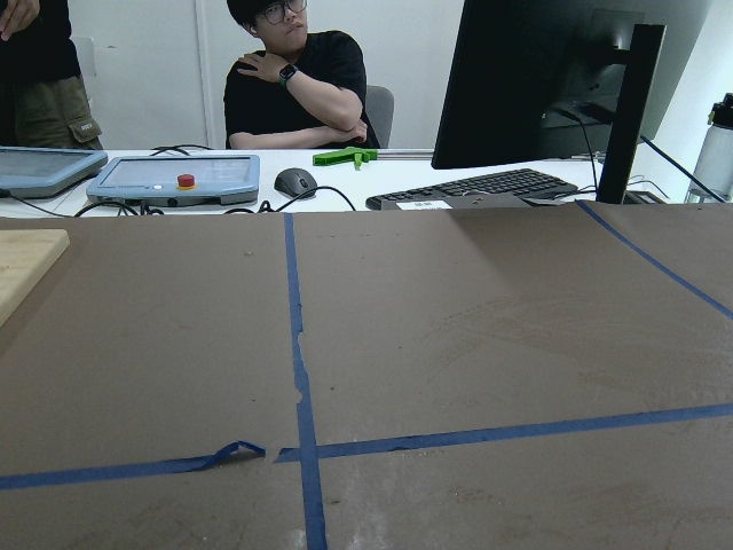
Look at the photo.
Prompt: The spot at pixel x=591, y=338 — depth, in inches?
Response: ~17.7 in

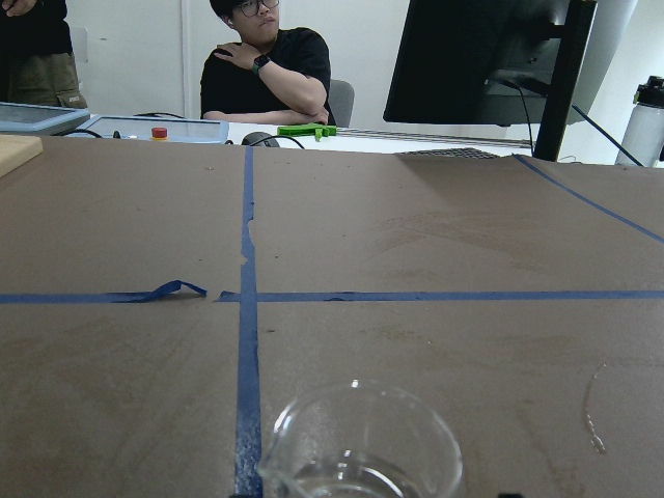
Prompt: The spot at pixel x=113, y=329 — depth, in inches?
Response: ~10.4 in

